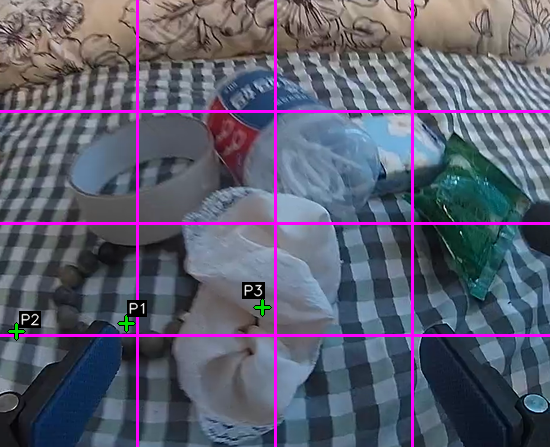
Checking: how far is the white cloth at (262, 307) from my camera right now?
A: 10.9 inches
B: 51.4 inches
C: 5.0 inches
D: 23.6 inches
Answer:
C
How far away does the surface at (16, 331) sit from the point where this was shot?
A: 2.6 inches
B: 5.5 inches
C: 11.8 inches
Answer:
B
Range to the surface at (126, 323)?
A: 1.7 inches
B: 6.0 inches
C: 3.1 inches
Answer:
B
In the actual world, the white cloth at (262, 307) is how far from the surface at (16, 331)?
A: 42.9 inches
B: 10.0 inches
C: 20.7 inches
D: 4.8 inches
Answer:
D
